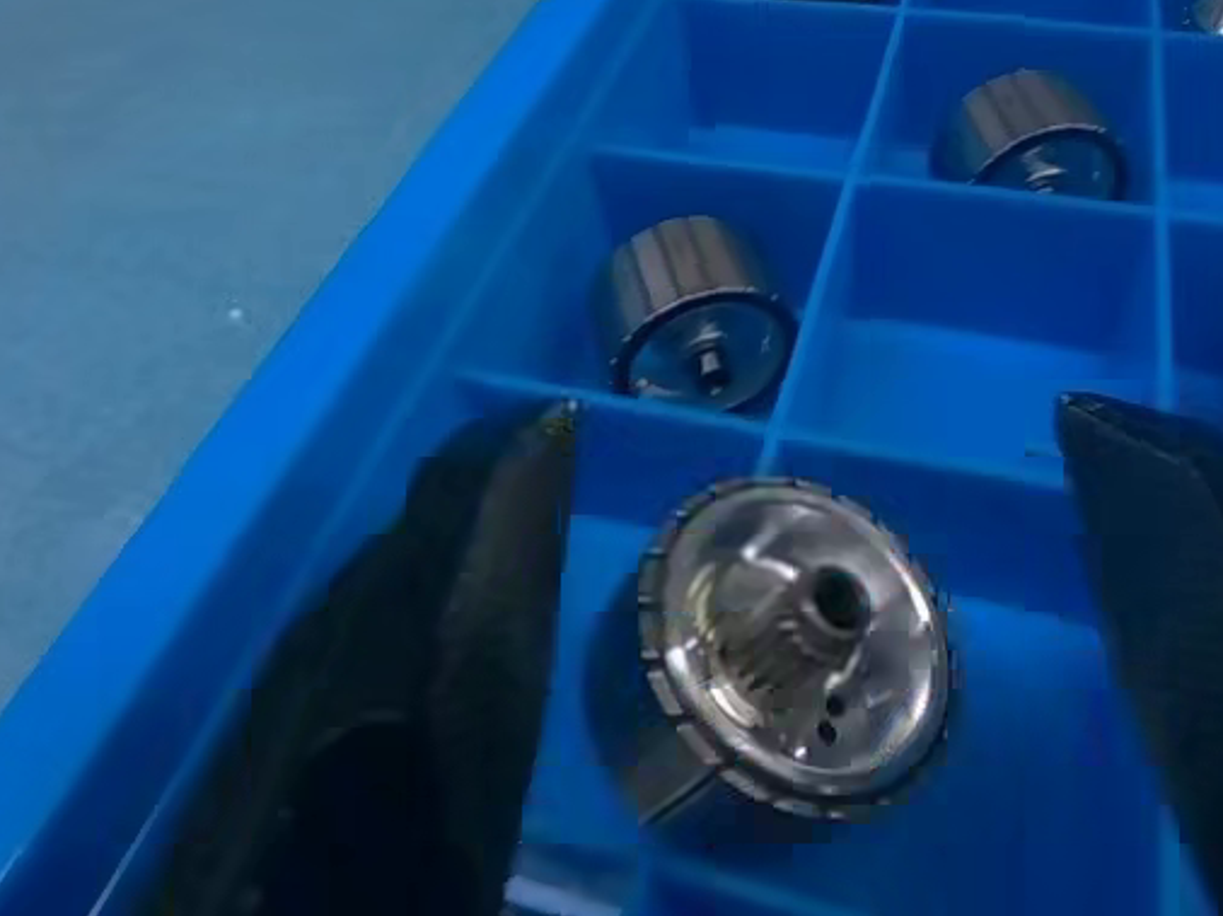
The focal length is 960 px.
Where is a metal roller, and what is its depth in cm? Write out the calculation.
Location: (793, 644)
Edges: (590, 659), (951, 659)
Apparent size = 951 - 590 = 361 px
Real size ≈ 4.4 cm
Distance from the camera = focal length * real size / apparent size = 960 * 4.4 / 361 = 11.7 cm
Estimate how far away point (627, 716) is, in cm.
11.1
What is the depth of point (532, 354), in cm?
16.9
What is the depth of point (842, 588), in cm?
11.2
